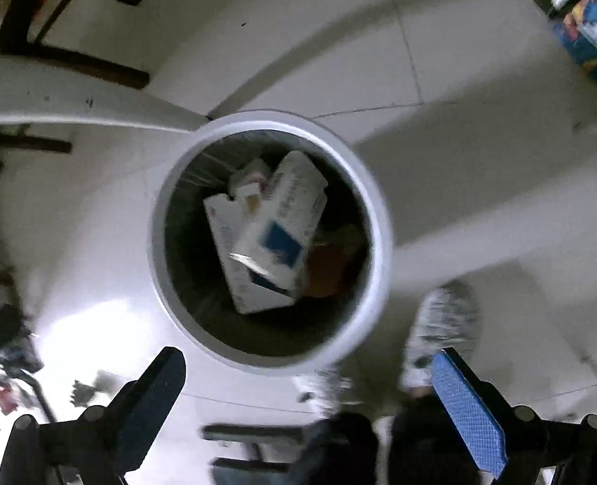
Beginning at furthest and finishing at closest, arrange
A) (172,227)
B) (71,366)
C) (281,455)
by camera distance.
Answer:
(71,366) > (281,455) > (172,227)

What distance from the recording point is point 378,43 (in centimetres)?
41.2

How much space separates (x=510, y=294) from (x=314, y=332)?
367 millimetres

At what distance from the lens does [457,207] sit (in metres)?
0.420

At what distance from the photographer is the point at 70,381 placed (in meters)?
0.900

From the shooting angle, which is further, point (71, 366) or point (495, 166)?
point (71, 366)

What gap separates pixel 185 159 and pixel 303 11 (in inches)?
16.26

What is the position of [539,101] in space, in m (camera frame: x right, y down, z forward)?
(0.411, -0.257, 0.342)

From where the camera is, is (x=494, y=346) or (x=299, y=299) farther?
(x=494, y=346)

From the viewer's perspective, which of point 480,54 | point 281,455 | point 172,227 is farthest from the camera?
point 281,455

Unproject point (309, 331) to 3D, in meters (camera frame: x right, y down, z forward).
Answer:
(0.011, 0.092, 0.298)

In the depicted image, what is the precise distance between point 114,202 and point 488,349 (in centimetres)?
87.0

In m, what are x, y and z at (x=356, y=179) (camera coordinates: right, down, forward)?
(0.041, -0.045, 0.207)

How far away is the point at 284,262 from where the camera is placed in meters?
0.306

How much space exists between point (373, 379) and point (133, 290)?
586mm

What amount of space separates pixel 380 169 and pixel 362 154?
0.036 m

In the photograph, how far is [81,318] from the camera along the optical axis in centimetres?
75.9

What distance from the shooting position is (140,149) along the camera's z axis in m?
0.580

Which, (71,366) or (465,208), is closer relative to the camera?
(465,208)

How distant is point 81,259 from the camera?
2.316 feet

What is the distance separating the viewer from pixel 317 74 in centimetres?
45.2

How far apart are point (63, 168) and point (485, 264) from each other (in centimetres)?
111.6

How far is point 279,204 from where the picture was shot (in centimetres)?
30.3
